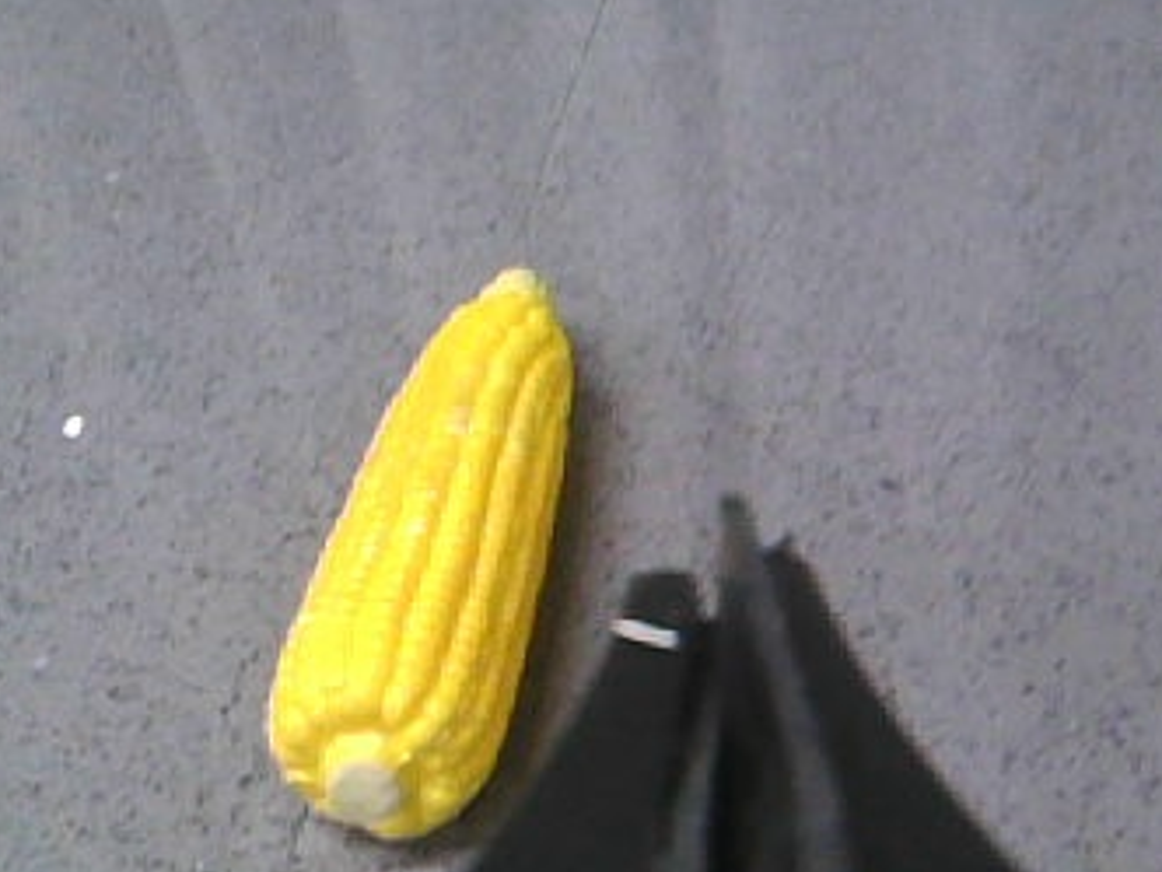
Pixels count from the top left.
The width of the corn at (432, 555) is 5 centimetres.
